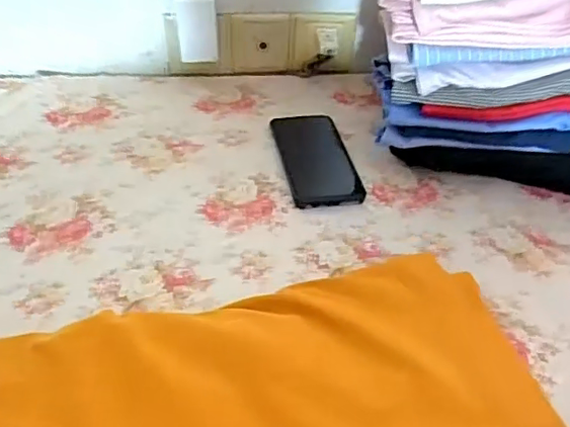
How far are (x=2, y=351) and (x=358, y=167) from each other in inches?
15.52

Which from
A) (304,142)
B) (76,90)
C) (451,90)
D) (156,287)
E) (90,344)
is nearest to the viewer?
(90,344)

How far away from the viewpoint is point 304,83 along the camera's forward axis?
2.539ft

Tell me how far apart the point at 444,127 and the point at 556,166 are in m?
0.135

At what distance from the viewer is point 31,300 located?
493 millimetres

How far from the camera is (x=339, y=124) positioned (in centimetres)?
69.7

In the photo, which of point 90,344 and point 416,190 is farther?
point 416,190

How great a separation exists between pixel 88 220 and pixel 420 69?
0.360 m

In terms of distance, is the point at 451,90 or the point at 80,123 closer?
the point at 451,90

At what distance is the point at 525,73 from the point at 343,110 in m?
0.231

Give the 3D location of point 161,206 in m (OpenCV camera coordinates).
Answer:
(-0.125, -0.007, 0.585)

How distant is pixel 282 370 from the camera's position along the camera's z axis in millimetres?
413

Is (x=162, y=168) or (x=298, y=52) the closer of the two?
(x=162, y=168)

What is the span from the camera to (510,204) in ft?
2.005

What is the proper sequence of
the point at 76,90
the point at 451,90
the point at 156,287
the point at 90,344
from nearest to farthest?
the point at 90,344
the point at 156,287
the point at 451,90
the point at 76,90

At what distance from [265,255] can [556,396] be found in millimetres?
275

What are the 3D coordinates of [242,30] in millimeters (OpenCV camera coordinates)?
(-57, -245, 768)

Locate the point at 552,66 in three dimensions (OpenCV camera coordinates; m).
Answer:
(0.268, -0.148, 0.561)

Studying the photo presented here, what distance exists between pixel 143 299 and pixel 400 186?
11.82 inches

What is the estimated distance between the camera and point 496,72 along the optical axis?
56.2 cm

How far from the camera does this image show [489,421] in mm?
423

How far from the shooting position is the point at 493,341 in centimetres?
47.3

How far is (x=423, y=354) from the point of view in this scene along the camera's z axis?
18.09 inches
